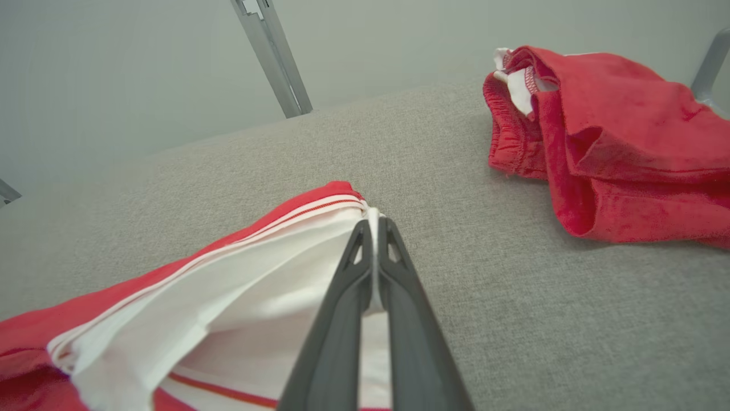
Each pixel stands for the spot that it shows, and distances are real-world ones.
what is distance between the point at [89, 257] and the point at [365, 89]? 58.7 cm.
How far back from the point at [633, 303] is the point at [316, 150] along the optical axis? 15.4 cm.
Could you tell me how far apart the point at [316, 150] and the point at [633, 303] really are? 25.6 cm.
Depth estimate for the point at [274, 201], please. 23.8 cm.
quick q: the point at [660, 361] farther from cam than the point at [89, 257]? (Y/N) N.
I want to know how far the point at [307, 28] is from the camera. 58.1 cm.
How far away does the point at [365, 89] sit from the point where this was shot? 66.8 cm.
